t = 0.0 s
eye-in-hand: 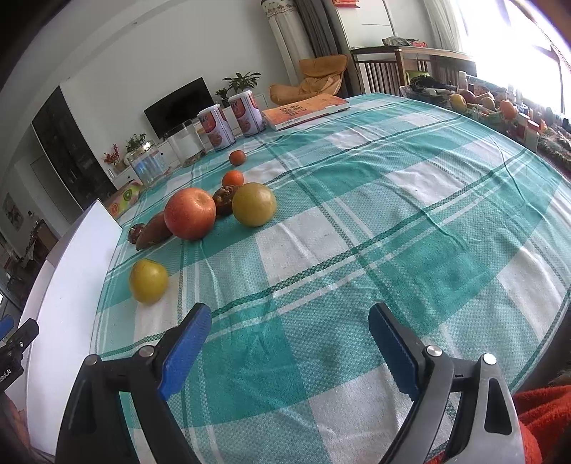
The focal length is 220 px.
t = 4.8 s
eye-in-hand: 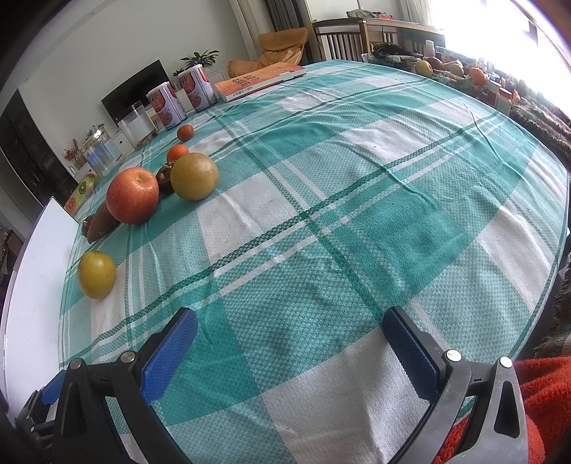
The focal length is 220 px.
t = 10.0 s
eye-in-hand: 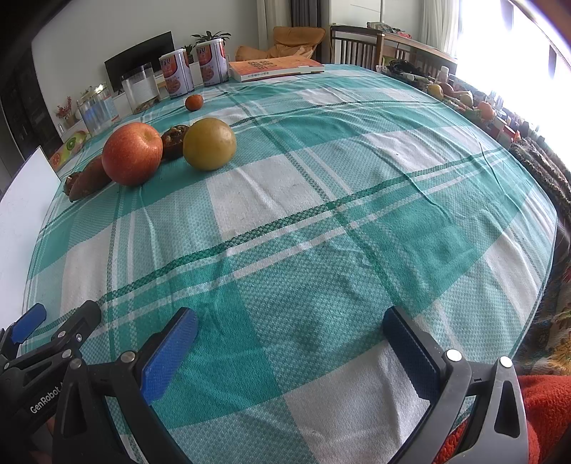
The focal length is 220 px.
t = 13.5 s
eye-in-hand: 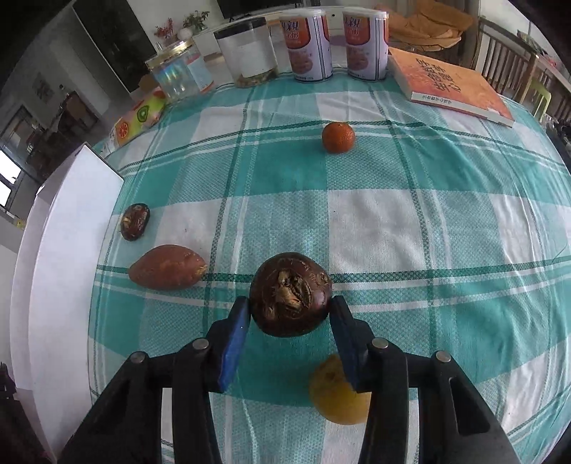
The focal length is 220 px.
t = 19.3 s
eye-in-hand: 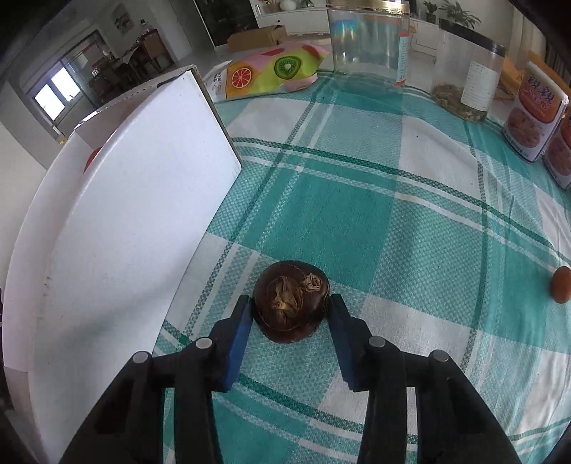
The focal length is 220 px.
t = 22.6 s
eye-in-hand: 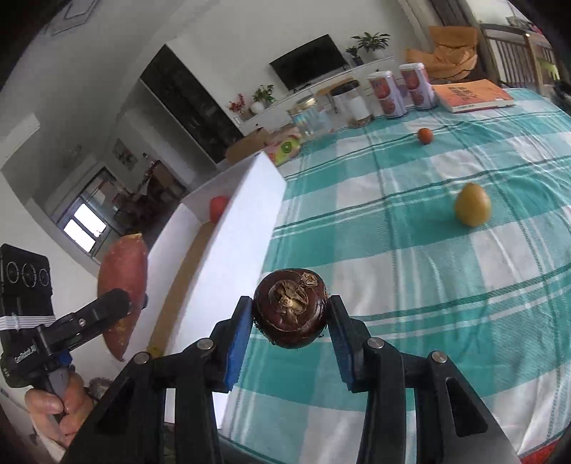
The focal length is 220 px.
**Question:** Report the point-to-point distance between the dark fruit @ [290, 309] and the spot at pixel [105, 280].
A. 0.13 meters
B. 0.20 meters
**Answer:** A

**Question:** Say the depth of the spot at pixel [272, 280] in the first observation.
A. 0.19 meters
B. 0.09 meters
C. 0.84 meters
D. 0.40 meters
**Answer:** A

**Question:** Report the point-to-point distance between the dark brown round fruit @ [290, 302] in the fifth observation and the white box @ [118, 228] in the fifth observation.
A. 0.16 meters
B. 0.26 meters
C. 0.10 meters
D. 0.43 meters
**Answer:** C

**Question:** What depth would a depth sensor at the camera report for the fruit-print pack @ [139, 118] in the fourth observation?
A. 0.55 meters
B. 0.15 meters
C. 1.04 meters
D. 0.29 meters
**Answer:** D

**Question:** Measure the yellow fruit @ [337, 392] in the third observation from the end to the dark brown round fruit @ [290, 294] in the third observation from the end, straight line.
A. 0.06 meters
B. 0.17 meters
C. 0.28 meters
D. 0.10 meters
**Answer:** A

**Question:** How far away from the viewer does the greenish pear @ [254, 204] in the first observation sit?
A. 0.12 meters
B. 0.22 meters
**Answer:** B

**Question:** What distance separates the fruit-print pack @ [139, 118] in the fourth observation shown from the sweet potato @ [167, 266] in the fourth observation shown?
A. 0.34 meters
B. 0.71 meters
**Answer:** A

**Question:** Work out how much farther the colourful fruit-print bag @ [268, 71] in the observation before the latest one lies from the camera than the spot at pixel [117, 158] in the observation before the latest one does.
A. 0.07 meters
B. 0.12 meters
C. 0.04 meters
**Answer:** B

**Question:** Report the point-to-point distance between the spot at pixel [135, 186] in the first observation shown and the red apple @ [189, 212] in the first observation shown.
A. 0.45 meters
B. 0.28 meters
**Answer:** A

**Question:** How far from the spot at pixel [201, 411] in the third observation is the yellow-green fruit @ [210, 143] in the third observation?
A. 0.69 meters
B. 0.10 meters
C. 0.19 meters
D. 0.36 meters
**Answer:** C

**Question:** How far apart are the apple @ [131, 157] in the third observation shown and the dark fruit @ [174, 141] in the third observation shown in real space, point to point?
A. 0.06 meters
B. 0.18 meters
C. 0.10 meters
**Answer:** A

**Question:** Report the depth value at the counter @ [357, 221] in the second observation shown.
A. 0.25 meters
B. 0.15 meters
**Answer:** B

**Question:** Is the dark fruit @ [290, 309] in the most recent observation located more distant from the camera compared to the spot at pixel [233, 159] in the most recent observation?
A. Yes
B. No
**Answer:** B

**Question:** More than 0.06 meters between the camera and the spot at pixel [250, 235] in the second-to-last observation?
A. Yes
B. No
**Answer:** A

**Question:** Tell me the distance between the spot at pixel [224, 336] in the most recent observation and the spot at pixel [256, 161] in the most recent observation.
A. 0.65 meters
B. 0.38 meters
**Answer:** B

